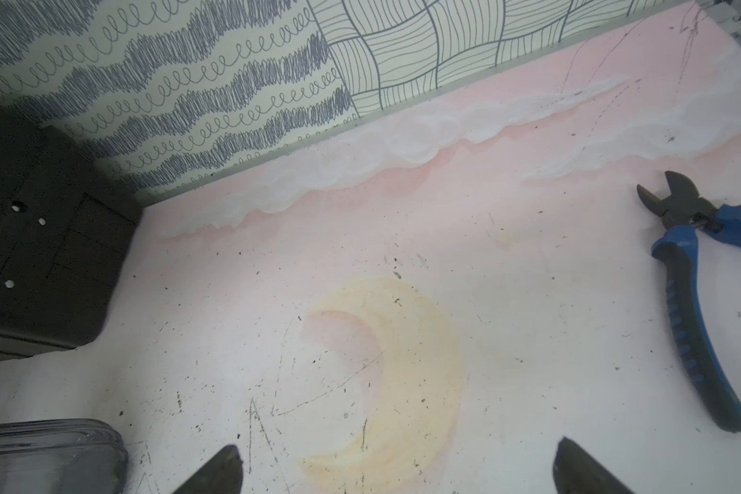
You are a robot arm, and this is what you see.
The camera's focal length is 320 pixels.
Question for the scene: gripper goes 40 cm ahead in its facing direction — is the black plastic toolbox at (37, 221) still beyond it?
nope

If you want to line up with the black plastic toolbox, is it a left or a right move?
left

